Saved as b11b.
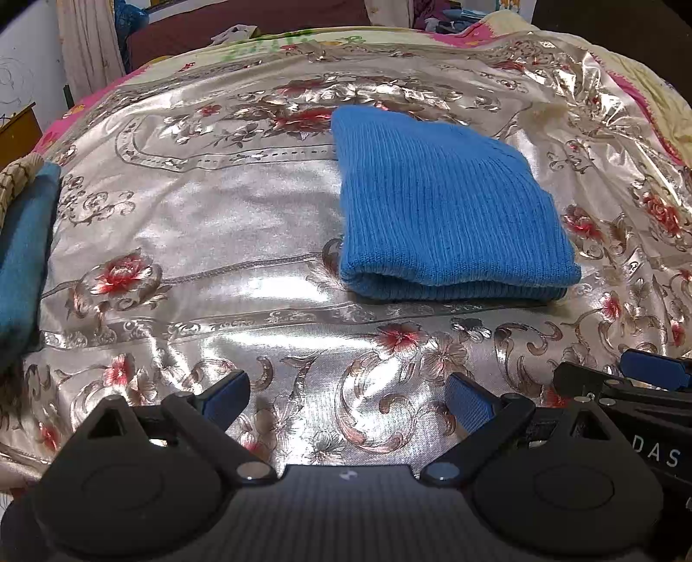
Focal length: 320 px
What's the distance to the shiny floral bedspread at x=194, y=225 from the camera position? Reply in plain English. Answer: Seen from the camera, the shiny floral bedspread at x=194, y=225 lies at a depth of 253 millimeters.
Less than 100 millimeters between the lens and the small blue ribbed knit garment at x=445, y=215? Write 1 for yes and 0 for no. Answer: 0
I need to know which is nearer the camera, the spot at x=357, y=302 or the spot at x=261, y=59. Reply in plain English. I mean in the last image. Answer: Of the spot at x=357, y=302 and the spot at x=261, y=59, the one in front from the camera's view is the spot at x=357, y=302.
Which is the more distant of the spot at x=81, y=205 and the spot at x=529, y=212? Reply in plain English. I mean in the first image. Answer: Of the two, the spot at x=81, y=205 and the spot at x=529, y=212, the farther is the spot at x=81, y=205.
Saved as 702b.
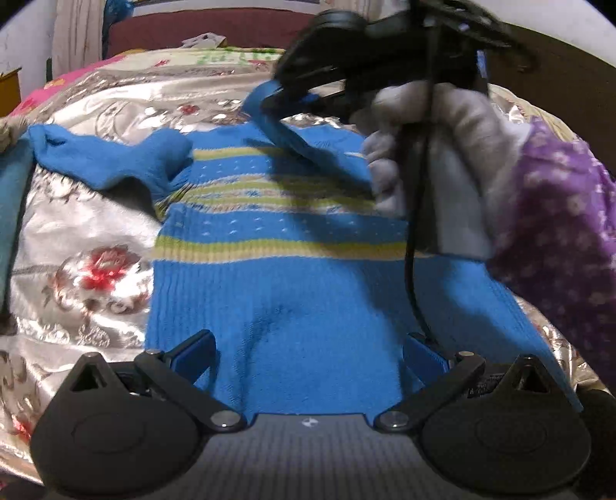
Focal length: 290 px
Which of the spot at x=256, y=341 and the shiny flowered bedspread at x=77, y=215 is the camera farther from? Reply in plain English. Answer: Between the spot at x=256, y=341 and the shiny flowered bedspread at x=77, y=215, the more distant from the lens is the shiny flowered bedspread at x=77, y=215.
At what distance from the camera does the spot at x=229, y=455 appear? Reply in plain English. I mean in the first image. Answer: The depth of the spot at x=229, y=455 is 61 millimeters.
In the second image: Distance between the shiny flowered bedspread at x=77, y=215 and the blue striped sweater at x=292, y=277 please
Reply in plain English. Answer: The blue striped sweater at x=292, y=277 lies at a distance from the shiny flowered bedspread at x=77, y=215 of about 221 millimeters.
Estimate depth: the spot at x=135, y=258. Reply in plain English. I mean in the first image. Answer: The spot at x=135, y=258 has a depth from the camera of 229 millimeters.
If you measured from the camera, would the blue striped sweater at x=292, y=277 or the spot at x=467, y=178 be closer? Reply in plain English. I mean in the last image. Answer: From the camera's viewpoint, the closer of the blue striped sweater at x=292, y=277 and the spot at x=467, y=178 is the spot at x=467, y=178.
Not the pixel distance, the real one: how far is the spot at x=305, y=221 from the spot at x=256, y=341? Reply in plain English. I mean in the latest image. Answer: The segment joining the spot at x=305, y=221 and the spot at x=256, y=341 has a length of 127 millimeters.
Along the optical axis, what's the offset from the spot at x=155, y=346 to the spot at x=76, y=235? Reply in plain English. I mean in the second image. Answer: The distance from the camera to the spot at x=76, y=235 exceeds that to the spot at x=155, y=346 by 46 millimeters.
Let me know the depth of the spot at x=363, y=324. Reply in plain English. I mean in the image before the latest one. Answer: Relative to the camera, the spot at x=363, y=324 sits at a depth of 183 millimeters.
